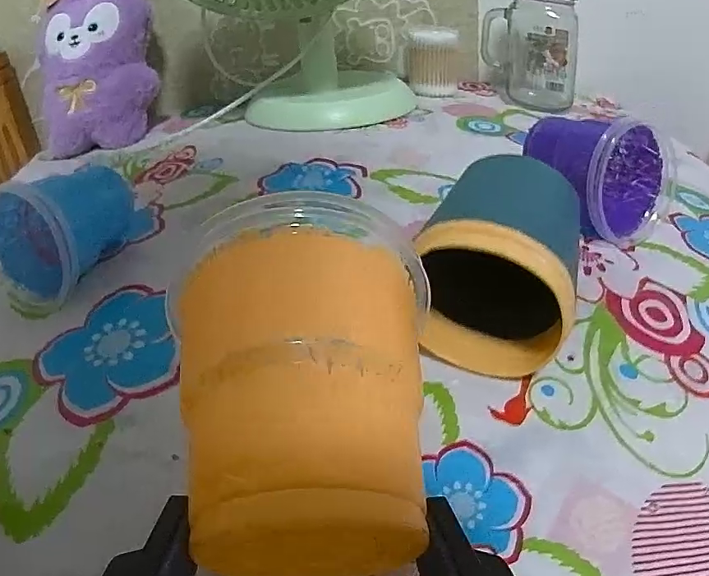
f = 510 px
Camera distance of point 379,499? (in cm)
8.7 cm
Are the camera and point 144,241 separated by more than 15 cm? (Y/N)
Y
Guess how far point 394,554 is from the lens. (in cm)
9.6 cm
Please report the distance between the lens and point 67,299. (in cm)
24.8 cm
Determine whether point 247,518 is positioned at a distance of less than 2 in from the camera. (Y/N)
N
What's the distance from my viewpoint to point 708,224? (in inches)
11.9 in
